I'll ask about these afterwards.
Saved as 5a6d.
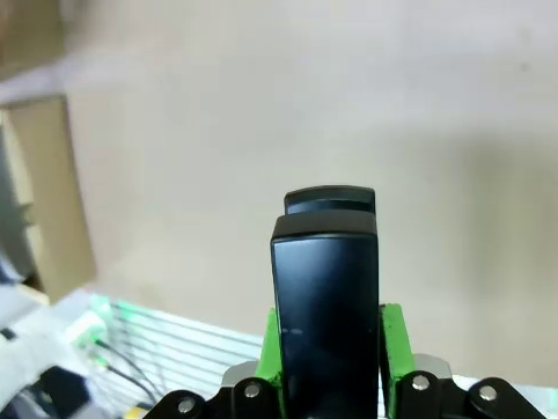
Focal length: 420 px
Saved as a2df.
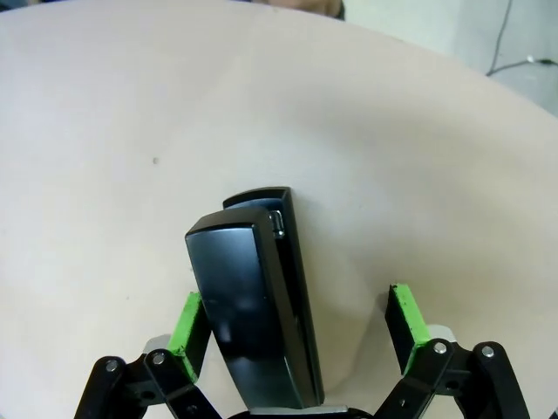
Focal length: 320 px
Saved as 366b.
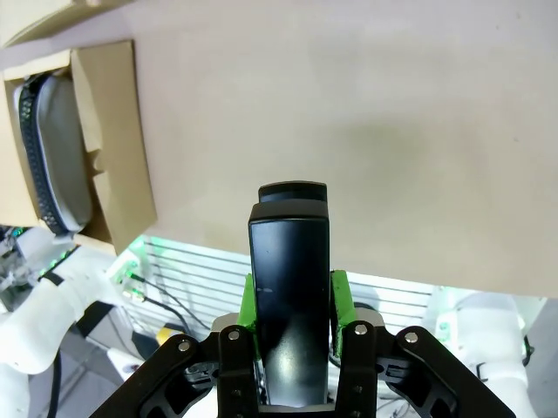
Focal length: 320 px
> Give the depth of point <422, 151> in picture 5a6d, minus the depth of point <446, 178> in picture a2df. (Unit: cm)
15.8 centimeters.
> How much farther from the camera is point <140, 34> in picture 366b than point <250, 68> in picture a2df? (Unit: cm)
14.4 centimeters.
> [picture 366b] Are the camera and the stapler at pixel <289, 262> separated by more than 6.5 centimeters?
Yep.
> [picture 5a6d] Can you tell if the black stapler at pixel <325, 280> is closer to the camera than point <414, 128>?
Yep.
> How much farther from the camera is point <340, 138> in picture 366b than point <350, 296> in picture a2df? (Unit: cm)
13.9 centimeters.
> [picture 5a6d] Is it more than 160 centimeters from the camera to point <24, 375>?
Nope.
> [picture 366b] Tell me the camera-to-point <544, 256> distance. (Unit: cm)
About 26.7 centimeters.
